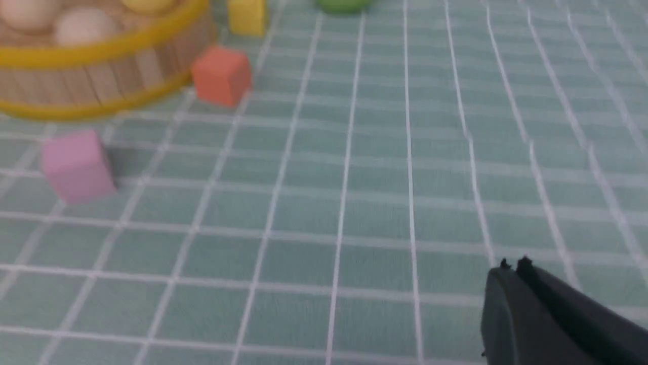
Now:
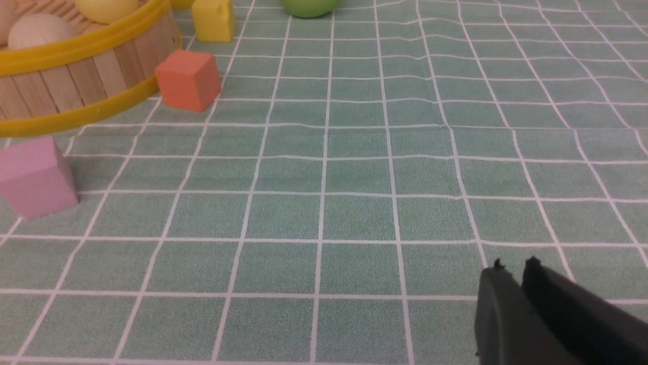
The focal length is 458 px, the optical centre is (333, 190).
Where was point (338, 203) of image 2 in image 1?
[358, 203]
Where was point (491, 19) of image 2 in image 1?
[519, 30]
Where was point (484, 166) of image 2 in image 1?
[500, 175]
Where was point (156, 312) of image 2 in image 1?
[186, 297]
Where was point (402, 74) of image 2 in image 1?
[426, 79]
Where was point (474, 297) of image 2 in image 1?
[481, 300]
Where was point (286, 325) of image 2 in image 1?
[305, 316]
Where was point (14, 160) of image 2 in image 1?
[60, 148]
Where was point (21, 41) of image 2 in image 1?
[66, 34]
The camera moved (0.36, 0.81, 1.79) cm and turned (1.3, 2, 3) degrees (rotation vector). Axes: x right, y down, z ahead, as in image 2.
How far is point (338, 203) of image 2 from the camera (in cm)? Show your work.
Match in image 1: (358, 203)
Lens distortion: small
Without the rotation = (358, 203) rotated by (-1.3, -2, -3) degrees = (343, 212)
Parallax in y = 212 - 203 = 9 px, too small to triangulate
Depth by eye ≈ 31.0 cm
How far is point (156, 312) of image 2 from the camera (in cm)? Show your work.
Match in image 1: (186, 297)
Lens distortion: small
Without the rotation = (186, 297) rotated by (-1.3, -2, -3) degrees = (173, 317)
Parallax in x = 173 - 156 = 17 px
Pixels from centre = 173 - 333 = -160 px
Depth = (focal length × move right - pixels from centre × move ahead) / parallax = (458 × 0.36 - (-160) × 1.79) / 17 = (164.88 - (-286.4)) / 17 = 451.28 / 17 = 26.5 cm
